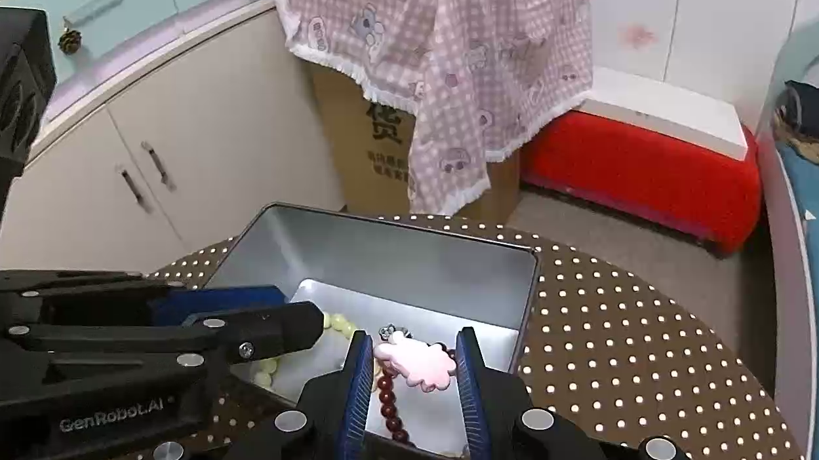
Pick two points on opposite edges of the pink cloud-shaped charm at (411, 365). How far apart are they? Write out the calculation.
Real size ~ 1.4 cm
Edge pixels: (406, 381), (421, 341)
Apparent size = sqrt((421 - 406)**2 + (381 - 341)**2) = 43 px
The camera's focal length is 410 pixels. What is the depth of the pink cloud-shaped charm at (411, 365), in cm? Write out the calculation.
Depth = focal length * real size / apparent size = 410 * 1.4 / 43 = 13.3 cm
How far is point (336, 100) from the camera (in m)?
0.969
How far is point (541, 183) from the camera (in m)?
1.283
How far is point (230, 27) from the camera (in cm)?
73.8
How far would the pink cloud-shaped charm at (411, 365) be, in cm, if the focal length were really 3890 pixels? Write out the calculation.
Depth = focal length * real size / apparent size = 3890 * 1.4 / 43 = 126.7 cm
